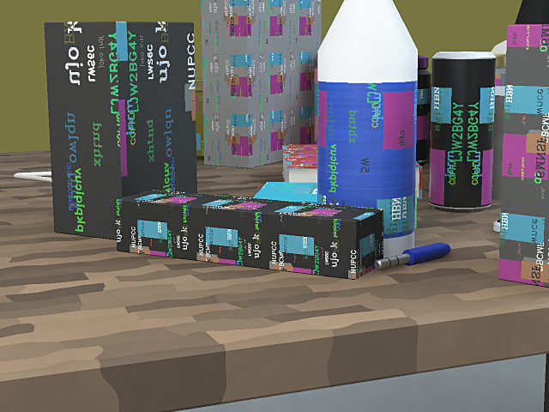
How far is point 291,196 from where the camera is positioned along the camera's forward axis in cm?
74.1

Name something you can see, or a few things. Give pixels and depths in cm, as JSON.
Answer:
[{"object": "can", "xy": [461, 130], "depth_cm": 79.9}, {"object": "plug", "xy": [415, 256], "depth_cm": 62.8}]

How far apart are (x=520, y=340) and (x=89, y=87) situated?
359 mm

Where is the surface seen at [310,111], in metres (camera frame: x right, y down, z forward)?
(0.045, -0.118, 1.197)

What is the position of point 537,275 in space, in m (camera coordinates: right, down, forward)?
(0.158, 0.042, 0.578)

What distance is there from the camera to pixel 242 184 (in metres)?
0.979

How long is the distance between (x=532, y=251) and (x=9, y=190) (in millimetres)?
557

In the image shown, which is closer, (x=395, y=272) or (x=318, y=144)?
(x=395, y=272)

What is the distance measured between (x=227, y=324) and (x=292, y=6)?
69.7 cm

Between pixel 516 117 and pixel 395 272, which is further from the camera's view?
pixel 395 272

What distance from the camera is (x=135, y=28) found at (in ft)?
2.313

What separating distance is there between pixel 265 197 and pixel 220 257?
106 millimetres

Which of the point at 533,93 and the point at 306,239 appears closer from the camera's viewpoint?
the point at 533,93

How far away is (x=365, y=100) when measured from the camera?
627 millimetres

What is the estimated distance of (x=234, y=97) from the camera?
1.084 m

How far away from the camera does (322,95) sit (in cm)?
64.8

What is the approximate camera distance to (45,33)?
2.356ft

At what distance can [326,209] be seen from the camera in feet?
2.069
